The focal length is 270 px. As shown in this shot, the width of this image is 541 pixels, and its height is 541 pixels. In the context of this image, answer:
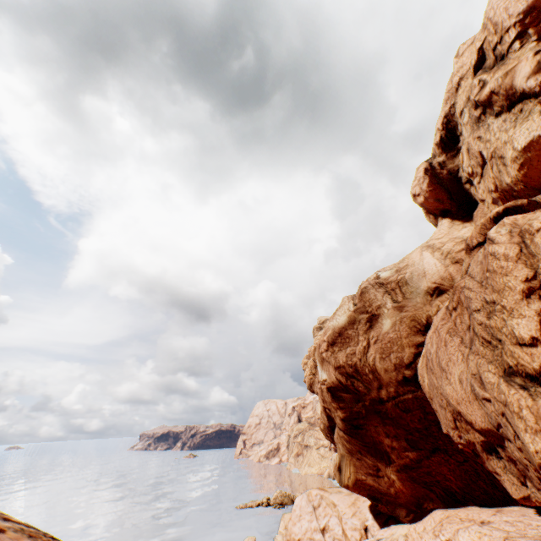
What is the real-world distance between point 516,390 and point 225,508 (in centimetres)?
7601

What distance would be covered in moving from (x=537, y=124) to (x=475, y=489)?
19161mm

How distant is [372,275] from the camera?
19.1 meters

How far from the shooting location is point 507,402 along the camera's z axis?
7.20 meters

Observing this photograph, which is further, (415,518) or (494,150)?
(415,518)

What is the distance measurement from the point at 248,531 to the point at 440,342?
189 ft

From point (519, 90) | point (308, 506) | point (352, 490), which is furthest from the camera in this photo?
point (308, 506)

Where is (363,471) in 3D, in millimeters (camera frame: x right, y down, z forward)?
(6683, 14496, 19531)

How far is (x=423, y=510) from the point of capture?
17.1 metres

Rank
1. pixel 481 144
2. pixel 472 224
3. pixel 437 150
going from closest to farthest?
pixel 481 144 → pixel 472 224 → pixel 437 150

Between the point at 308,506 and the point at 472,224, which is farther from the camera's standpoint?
the point at 308,506

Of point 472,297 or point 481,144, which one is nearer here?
point 472,297

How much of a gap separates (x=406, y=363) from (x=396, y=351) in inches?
32.5

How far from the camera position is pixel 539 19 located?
32.7 ft

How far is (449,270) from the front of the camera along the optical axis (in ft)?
49.1

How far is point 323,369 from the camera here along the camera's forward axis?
2036 centimetres

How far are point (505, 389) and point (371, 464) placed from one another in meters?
15.7

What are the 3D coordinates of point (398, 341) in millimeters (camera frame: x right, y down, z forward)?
(7841, 4374, 16562)

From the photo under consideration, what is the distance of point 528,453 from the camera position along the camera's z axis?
738 cm

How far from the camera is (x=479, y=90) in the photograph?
1227cm

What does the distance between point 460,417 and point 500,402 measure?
13.6 feet

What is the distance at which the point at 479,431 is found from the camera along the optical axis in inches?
398

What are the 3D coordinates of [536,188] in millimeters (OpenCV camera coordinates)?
(10565, -3275, 10750)
